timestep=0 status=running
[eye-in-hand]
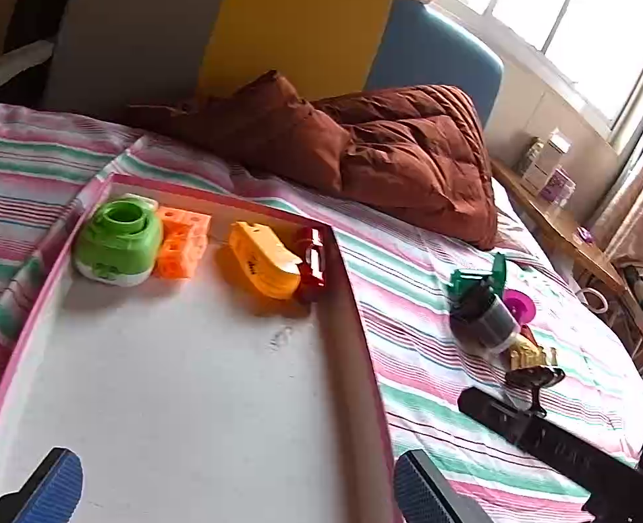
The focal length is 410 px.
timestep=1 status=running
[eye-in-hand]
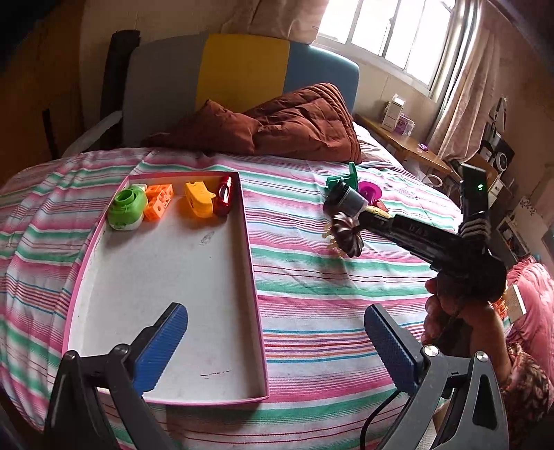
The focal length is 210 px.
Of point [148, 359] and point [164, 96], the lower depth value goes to point [148, 359].
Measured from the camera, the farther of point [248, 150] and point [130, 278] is point [248, 150].
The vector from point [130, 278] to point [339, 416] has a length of 25.8 centimeters.
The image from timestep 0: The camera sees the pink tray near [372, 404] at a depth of 21.9 centimeters.
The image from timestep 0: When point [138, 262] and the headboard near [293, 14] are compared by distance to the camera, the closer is point [138, 262].
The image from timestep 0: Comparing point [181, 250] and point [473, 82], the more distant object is point [473, 82].
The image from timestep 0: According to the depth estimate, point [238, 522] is 15.5 centimeters from the camera.
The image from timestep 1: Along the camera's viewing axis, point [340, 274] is 26.4 centimeters out.
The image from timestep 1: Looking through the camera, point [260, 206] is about 31.8 centimeters away.
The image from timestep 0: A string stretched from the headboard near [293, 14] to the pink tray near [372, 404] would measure 91.0 centimeters.
